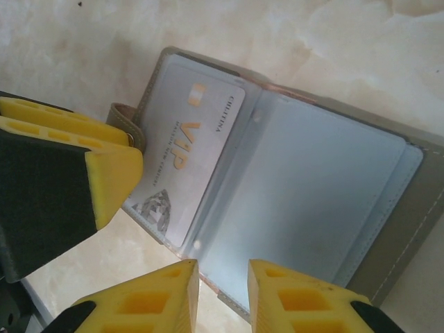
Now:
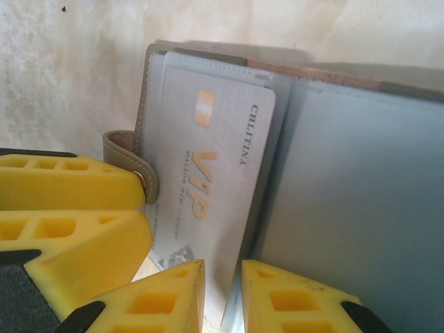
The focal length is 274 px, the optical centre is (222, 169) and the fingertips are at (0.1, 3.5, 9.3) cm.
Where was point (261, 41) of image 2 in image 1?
[254, 68]
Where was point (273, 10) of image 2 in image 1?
[265, 51]
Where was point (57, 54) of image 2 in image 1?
[61, 39]
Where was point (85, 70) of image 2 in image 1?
[93, 59]
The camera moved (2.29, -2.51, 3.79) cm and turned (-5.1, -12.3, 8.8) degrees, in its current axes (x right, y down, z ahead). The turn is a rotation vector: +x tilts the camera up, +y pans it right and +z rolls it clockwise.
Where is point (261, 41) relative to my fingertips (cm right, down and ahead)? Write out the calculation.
Match in image 1: (254, 68)
Lens distortion: small
Without the rotation = (254, 68) rotated by (5.1, 12.3, -8.8) degrees = (299, 25)
Disparity in x = 299 - 261 = 38 px
Pixels from centre = 299 - 222 = 77 px
Depth = (focal length * move right - pixels from centre * move ahead) / disparity = (274 * 2.29 - 77 * 3.79) / 38 = (627.46 - 291.83) / 38 = 335.63 / 38 = 8.8 cm
Right of the camera = (x - centre x) * depth / focal length = (261 - 222) * 8.8 / 274 = 1.3 cm
Down from the camera = (y - centre y) * depth / focal length = (41 - 169) * 8.8 / 274 = -4.1 cm
From the fingertips = (right, down, depth) - fingertips = (1.3, -4.1, 8.8) - (0.1, 3.5, 9.3) = (1.2, -7.6, -0.5) cm
Would closing now pinch that exact spot? no
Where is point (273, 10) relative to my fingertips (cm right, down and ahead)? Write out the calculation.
Match in image 1: (265, 51)
Lens distortion: small
Without the rotation = (265, 51) rotated by (5.1, 12.3, -8.8) degrees = (309, 3)
Disparity in x = 309 - 273 = 36 px
Pixels from centre = 309 - 222 = 87 px
Depth = (focal length * move right - pixels from centre * move ahead) / disparity = (274 * 2.29 - 87 * 3.79) / 36 = (627.46 - 329.73) / 36 = 297.73 / 36 = 8.3 cm
Right of the camera = (x - centre x) * depth / focal length = (273 - 222) * 8.3 / 274 = 1.5 cm
Down from the camera = (y - centre y) * depth / focal length = (10 - 169) * 8.3 / 274 = -4.8 cm
From the fingertips = (right, down, depth) - fingertips = (1.5, -4.8, 8.3) - (0.1, 3.5, 9.3) = (1.4, -8.3, -1.0) cm
Would closing now pinch that exact spot? no
